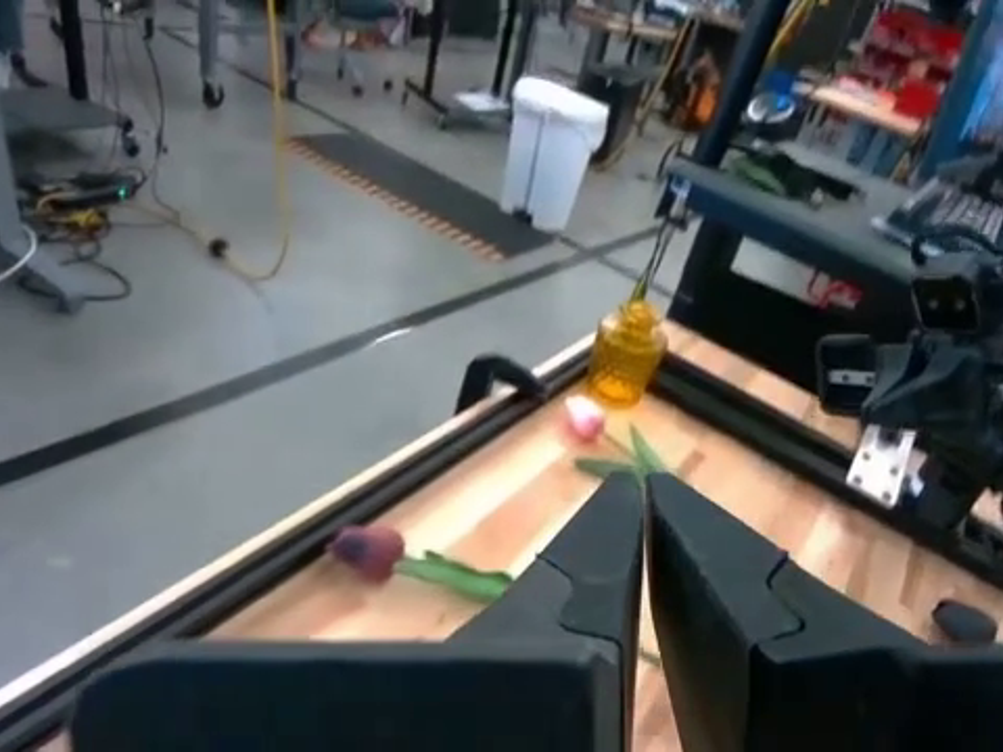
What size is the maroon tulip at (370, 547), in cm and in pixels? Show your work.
Actual span: about 3.7 cm
Opposite edges: (346, 529), (393, 564)
Span in the image = sqrt((393 - 346)^2 + (564 - 529)^2) = 59 px
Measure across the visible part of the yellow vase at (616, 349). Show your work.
Actual span: about 6.6 cm
Opposite edges: (596, 339), (654, 368)
Span in the image = sqrt((654 - 596)^2 + (368 - 339)^2) = 65 px
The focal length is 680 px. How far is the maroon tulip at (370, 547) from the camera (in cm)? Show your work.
Depth = focal length * actual span / span in the image = 680 * 3.7 / 59 = 42.6 cm
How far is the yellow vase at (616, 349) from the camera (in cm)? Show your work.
Depth = focal length * actual span / span in the image = 680 * 6.6 / 65 = 69.0 cm
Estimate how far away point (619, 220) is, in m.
3.693
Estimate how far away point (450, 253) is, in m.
2.800
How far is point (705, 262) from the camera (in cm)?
161.4
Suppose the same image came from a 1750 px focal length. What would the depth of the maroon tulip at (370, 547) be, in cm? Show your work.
Depth = focal length * actual span / span in the image = 1750 * 3.7 / 59 = 109.7 cm
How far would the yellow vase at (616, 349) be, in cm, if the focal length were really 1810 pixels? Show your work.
Depth = focal length * actual span / span in the image = 1810 * 6.6 / 65 = 183.8 cm
